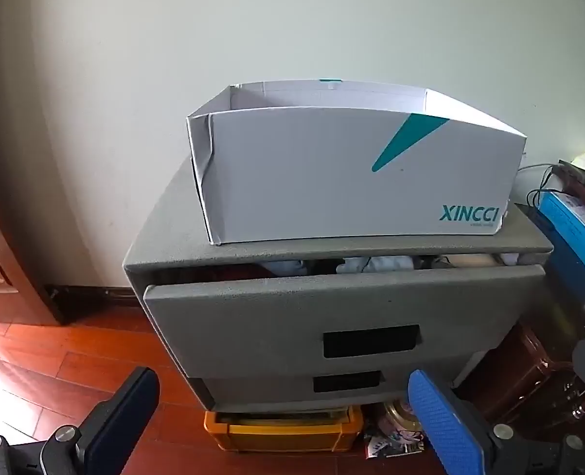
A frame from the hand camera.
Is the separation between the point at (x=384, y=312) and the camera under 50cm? Yep
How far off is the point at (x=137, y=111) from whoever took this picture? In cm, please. 59.2cm
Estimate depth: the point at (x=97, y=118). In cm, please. 59.2cm
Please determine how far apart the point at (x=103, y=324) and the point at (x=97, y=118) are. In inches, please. 26.1in
